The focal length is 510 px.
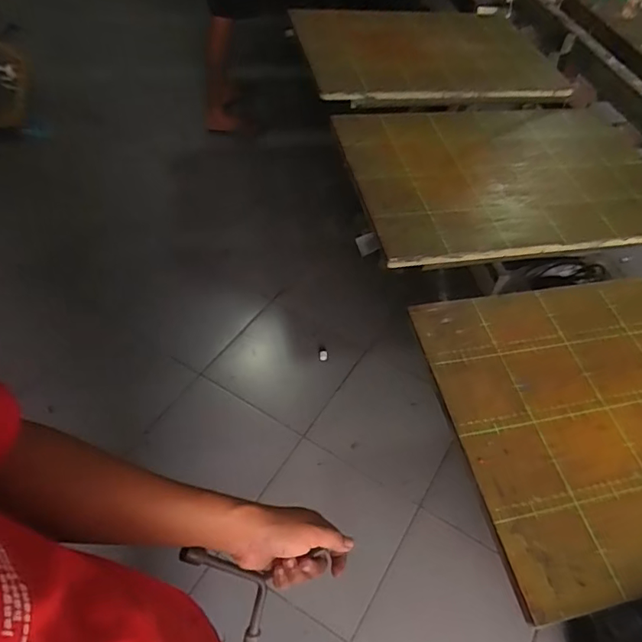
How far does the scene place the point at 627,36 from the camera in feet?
3.95

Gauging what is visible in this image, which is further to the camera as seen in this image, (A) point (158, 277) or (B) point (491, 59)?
(A) point (158, 277)

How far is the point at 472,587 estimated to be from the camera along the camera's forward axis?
50.71 inches

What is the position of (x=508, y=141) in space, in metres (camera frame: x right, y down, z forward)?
(0.354, -0.337, 0.945)

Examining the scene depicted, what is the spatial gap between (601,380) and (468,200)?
0.37 meters

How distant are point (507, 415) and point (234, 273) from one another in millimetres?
1524

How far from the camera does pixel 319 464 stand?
4.976 feet

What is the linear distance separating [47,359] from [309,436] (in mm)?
1043

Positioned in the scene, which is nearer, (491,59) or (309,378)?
(491,59)

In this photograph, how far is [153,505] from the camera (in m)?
0.45

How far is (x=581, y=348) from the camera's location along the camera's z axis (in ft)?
2.16

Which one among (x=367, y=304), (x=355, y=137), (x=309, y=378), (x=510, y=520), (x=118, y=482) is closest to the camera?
(x=118, y=482)

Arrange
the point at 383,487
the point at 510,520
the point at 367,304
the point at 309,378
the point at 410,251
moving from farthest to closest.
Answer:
the point at 367,304, the point at 309,378, the point at 383,487, the point at 410,251, the point at 510,520

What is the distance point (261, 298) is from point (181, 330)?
0.32 meters

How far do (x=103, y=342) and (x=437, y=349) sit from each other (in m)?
1.66

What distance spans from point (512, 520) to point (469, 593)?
0.94m

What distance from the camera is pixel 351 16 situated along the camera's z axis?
1190 mm

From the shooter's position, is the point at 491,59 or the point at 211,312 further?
the point at 211,312

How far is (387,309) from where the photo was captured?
1.89 metres

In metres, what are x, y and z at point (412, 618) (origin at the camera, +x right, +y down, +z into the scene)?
(0.234, 0.759, 1.261)

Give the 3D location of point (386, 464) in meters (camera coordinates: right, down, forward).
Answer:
(0.197, 0.429, 1.497)

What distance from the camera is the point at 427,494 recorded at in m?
1.44

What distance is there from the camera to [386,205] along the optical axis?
2.706 ft
